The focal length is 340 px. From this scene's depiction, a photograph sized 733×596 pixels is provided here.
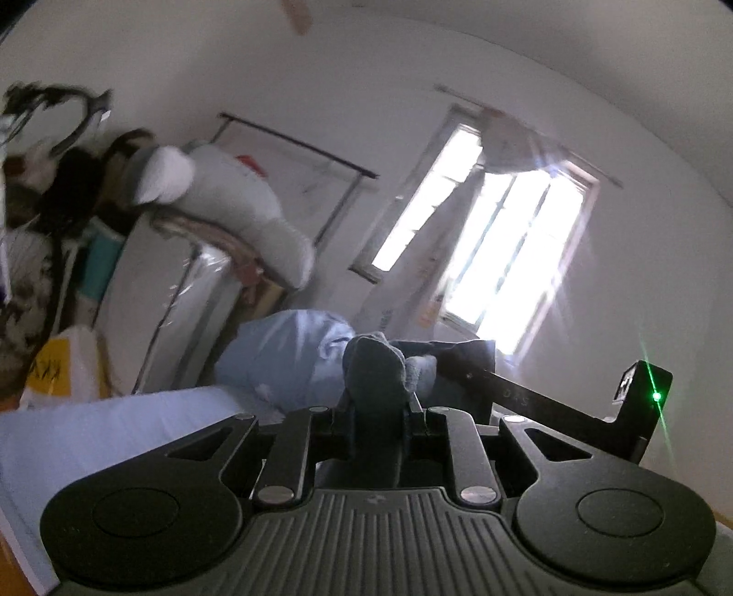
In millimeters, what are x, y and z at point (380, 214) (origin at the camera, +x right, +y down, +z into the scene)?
(0, -471, 1586)

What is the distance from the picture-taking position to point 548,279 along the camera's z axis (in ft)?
4.913

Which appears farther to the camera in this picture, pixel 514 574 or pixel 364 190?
pixel 364 190

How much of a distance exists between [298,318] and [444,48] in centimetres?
188.5

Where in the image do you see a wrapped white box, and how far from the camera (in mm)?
[183, 298], 881 mm

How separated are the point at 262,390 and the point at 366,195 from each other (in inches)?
43.49

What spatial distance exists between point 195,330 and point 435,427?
1088mm

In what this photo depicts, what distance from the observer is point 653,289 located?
135.1cm

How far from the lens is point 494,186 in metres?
1.548

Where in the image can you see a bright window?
(504, 257)

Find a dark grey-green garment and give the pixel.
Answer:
[374, 367]

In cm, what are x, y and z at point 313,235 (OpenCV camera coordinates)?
(-31.7, -36.4, 156.8)

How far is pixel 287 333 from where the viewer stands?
94.8cm

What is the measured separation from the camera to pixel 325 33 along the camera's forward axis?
1712mm

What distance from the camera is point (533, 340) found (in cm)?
143.2

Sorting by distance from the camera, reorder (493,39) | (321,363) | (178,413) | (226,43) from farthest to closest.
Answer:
(493,39) > (226,43) > (321,363) > (178,413)

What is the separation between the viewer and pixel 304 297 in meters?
1.589

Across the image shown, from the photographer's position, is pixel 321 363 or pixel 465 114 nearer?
pixel 321 363

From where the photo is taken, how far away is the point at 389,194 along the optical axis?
5.203 ft

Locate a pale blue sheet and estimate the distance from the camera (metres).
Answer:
[115, 436], 0.390 metres

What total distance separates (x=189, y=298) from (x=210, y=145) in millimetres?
555
